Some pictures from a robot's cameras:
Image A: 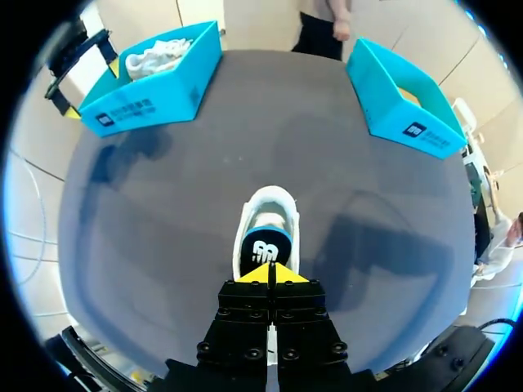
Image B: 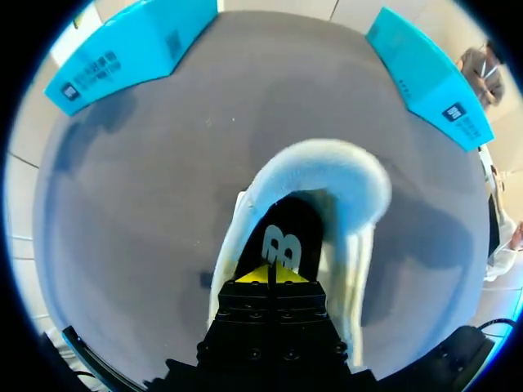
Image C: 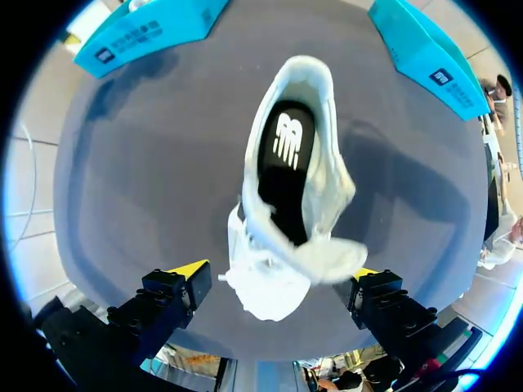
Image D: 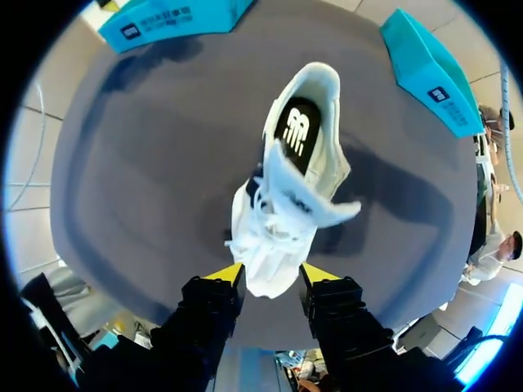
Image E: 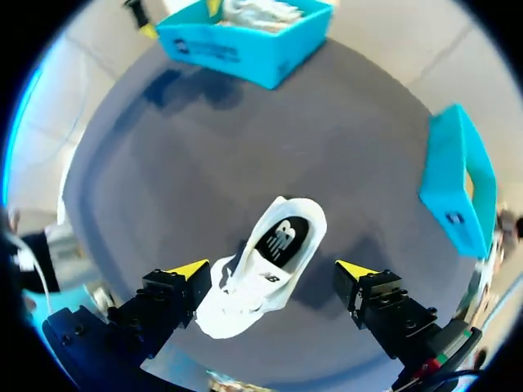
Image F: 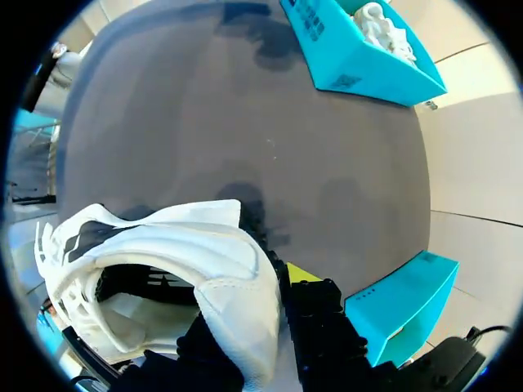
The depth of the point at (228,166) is 23.4 cm.
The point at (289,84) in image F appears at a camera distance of 24.0 cm.
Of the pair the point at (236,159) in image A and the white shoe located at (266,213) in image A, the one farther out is the point at (236,159) in image A.
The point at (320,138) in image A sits 33.0 cm from the camera.
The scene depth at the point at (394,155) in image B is 18.9 cm.
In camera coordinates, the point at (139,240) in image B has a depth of 14.0 cm.
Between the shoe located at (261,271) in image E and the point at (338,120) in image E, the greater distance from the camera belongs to the point at (338,120) in image E.
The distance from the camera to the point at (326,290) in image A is 26.5 cm.
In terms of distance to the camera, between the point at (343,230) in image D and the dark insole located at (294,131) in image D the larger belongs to the point at (343,230) in image D.
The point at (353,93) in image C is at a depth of 22.1 cm.
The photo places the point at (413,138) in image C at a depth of 23.0 cm.
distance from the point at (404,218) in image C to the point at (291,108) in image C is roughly 25.8 cm
